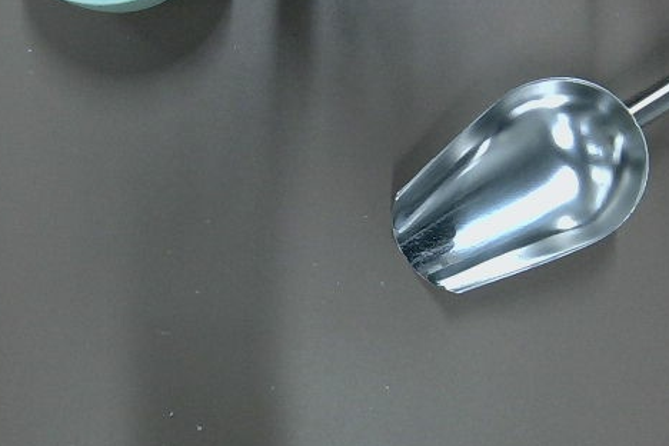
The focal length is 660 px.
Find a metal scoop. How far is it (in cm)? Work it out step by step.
Location: (545, 173)
Opposite edges: (565, 77), (626, 219)
Size in the image = √((626 − 565)² + (219 − 77)²) = 155 px
True size ≈ 8.8 cm
Depth = focal length × true size ÷ size in the image = 660 × 8.8 ÷ 155 = 37.5 cm
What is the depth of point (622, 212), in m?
0.376
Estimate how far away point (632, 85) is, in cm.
41.1
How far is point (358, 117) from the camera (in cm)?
41.4
